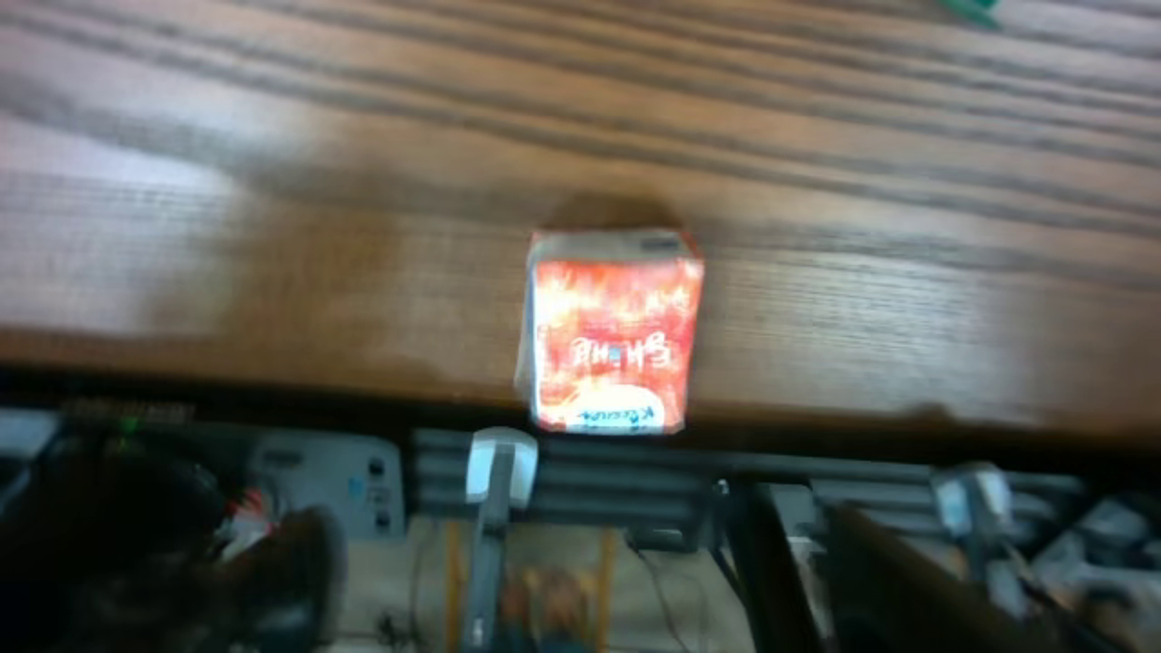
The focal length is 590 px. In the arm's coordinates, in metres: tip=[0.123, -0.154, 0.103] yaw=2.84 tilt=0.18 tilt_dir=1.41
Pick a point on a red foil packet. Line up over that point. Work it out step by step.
Red foil packet: at (614, 280)
Where the gripper would land: (571, 210)
Offset right in the picture ≈ 0.013 m
Offset up in the picture ≈ -0.011 m
Picture right, in the arm's axes = (cos(yaw), sin(yaw)) = (cos(2.84), sin(2.84)) = (-0.955, 0.297)
Picture up, in the arm's axes = (-sin(yaw), cos(yaw)) = (-0.297, -0.955)
Move = offset right × picture right + offset up × picture up = 0.013 × (-0.955, 0.297) + (-0.011) × (-0.297, -0.955) = (-0.009, 0.014) m
Target = tip + move = (0.123, -0.154) + (-0.009, 0.014) = (0.114, -0.140) m
Length of the move = √((-0.009)² + 0.014²) = 0.017 m
Lined up before the move (within 0.02 m)? 0.017 < 0.02, so yes
